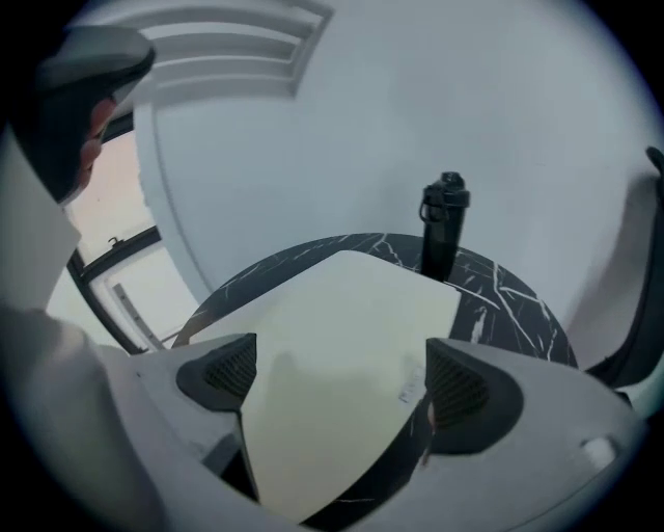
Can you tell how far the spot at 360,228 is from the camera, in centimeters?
Approximately 91.4 cm.
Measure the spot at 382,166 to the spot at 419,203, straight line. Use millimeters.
I get 248 mm.
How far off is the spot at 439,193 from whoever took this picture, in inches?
Estimated at 8.6 in.
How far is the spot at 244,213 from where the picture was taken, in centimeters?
That's 82.4 cm.
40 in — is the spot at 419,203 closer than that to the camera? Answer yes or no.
yes
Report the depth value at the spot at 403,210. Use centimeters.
Looks like 68.3 cm.
